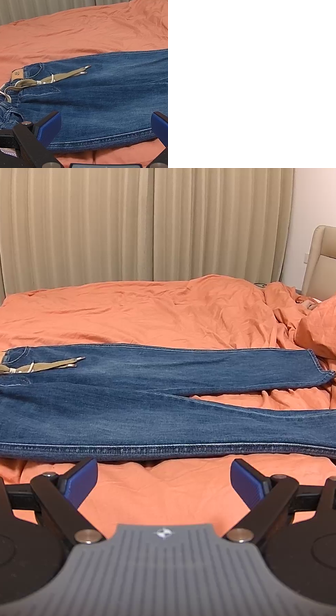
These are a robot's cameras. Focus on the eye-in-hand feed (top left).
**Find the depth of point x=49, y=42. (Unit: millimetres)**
~848 mm

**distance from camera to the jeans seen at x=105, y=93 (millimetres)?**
~501 mm

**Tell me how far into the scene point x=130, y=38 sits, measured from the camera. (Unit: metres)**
~0.793 m

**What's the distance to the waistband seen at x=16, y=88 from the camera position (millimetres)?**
~546 mm

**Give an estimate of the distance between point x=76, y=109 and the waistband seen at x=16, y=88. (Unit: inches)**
~7.9 in

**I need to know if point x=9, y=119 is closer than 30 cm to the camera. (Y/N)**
N

